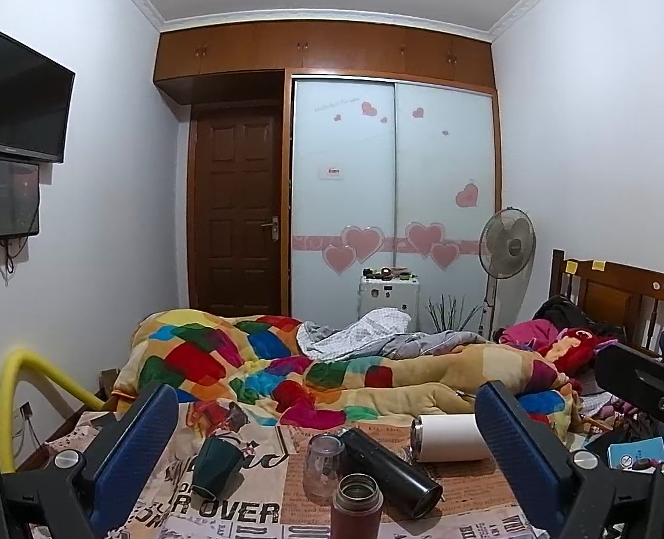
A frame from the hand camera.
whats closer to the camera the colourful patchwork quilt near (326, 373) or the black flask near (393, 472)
The closer one is the black flask.
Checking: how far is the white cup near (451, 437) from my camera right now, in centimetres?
Roughly 50.7 cm.
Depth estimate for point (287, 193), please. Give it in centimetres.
I'd say 233.8 cm.
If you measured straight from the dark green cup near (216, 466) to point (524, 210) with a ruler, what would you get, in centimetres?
That's roughly 228.7 cm.
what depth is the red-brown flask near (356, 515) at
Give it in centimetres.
Somewhere near 32.0 cm.
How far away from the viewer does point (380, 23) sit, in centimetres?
Somewhere near 216.9 cm.
